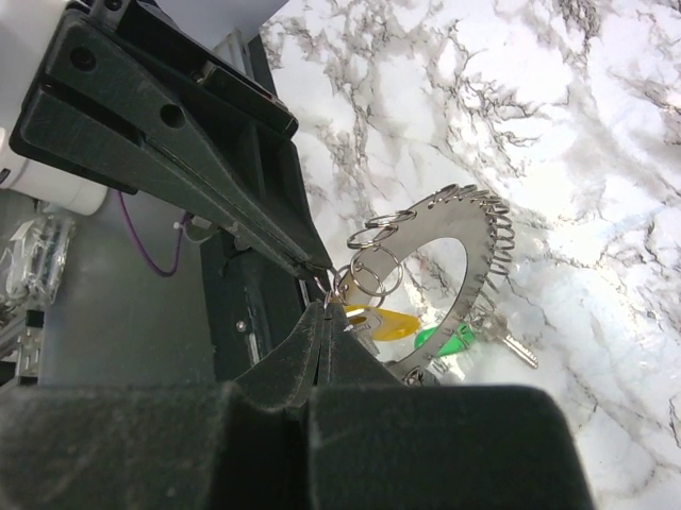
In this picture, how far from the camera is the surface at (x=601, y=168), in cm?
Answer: About 30.3 cm from the camera.
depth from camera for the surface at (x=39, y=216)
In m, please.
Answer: 0.710 m.
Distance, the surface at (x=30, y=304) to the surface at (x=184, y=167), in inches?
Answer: Approximately 28.1 in.
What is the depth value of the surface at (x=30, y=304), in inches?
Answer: Somewhere near 27.2 in.
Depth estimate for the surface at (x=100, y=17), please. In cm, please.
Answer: The surface at (x=100, y=17) sits about 15.0 cm away.
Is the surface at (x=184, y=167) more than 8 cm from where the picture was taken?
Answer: Yes
